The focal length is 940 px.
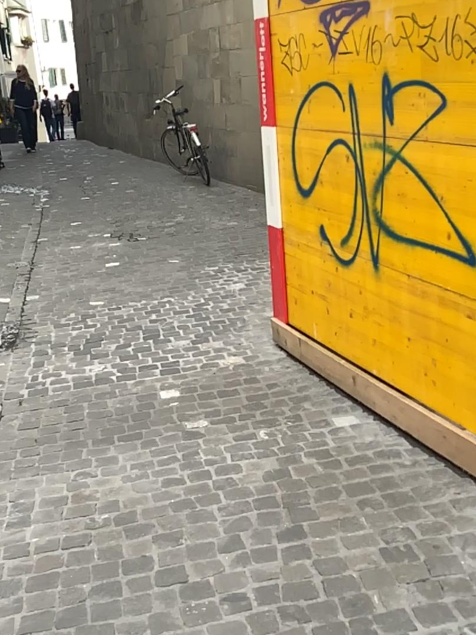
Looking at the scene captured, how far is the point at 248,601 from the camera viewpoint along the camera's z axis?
2.68m

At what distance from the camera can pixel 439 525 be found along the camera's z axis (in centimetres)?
297

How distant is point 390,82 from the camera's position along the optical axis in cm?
341

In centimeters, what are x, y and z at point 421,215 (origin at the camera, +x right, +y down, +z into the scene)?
(65, -36, 335)

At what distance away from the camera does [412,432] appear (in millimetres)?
3583

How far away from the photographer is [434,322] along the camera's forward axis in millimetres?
3391

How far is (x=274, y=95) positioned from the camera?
442 centimetres

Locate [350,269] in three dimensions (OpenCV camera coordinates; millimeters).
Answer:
(479, -207, 4006)

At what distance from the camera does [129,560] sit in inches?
116

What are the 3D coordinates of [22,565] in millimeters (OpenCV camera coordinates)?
(-687, 791, 2984)

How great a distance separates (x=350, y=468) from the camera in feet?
11.3

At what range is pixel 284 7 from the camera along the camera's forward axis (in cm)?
416
